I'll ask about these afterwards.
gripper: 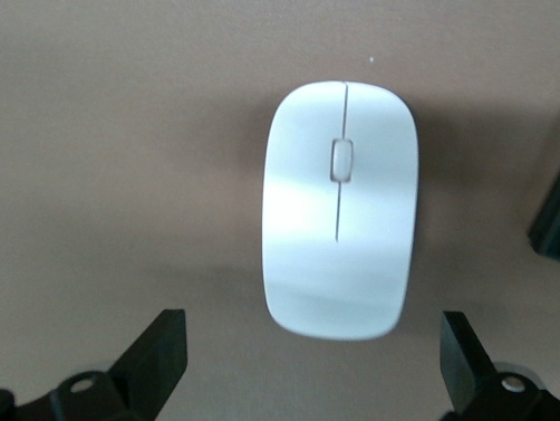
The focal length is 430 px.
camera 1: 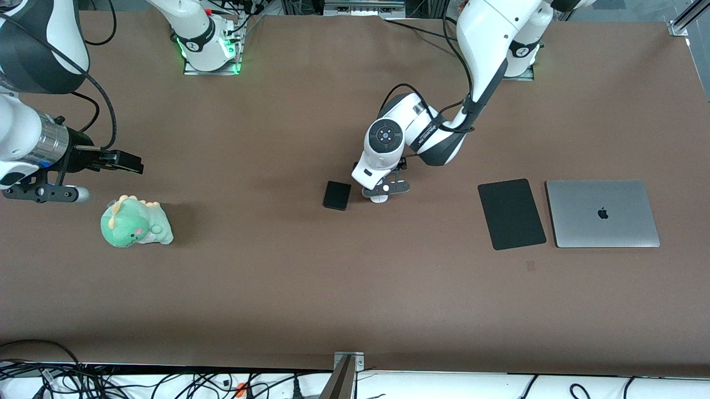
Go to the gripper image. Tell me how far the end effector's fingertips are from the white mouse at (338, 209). 0.043 m.
